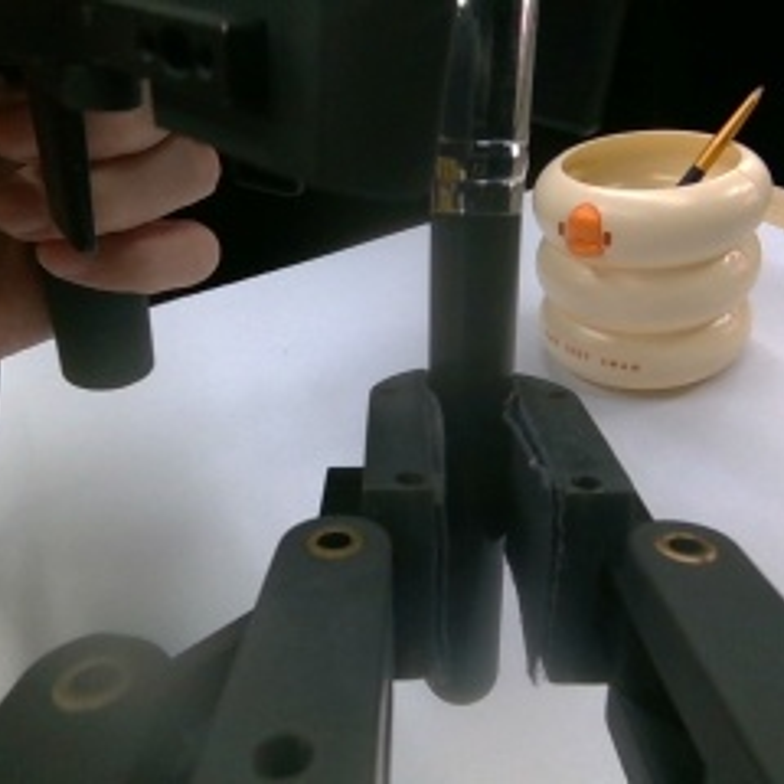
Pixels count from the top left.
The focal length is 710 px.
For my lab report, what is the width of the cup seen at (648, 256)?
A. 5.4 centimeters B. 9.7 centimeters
B
